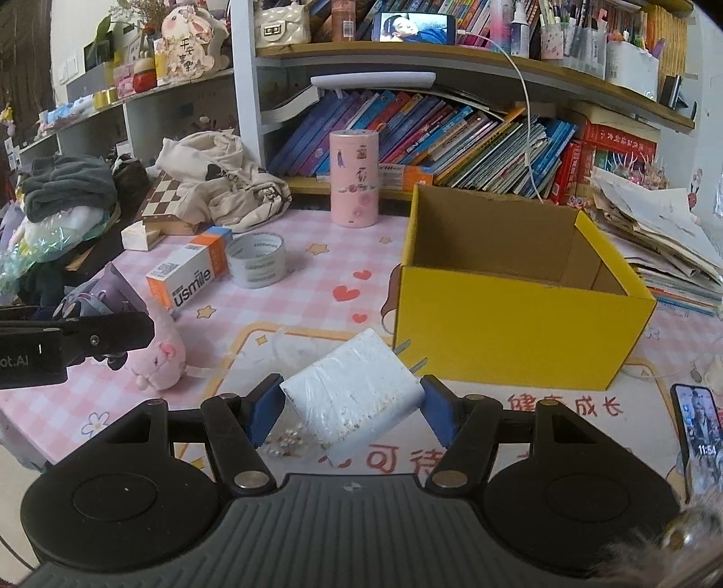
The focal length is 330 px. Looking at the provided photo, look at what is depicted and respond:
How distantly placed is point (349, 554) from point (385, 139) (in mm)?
695

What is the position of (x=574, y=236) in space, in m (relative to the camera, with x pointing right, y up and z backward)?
(0.311, 0.089, -0.385)

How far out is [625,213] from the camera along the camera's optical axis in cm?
35.5

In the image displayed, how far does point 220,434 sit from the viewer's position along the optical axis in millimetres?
72

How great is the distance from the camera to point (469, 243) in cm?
43.8

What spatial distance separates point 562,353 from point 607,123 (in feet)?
1.879

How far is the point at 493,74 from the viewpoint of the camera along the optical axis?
543mm

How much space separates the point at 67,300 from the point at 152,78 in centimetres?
77.2

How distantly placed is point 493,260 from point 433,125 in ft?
1.054

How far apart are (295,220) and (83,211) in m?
0.439

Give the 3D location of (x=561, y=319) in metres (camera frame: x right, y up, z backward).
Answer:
(0.176, -0.015, -0.240)

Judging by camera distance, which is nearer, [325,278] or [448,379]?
[448,379]

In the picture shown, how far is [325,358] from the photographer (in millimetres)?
137

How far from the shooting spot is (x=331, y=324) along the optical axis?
1.236 feet

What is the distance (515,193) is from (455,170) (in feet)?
0.462

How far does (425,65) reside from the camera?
1.818 ft

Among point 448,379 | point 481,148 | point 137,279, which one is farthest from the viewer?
point 481,148

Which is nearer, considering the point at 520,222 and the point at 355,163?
the point at 520,222

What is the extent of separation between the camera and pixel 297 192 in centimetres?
66.2

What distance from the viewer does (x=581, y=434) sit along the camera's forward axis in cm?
6.5

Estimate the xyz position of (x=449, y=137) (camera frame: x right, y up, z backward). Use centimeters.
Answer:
(19.9, 32.3, -59.2)

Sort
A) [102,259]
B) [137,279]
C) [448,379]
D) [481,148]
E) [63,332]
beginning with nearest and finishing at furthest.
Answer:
[63,332]
[448,379]
[137,279]
[102,259]
[481,148]

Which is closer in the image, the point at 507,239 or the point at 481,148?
the point at 507,239
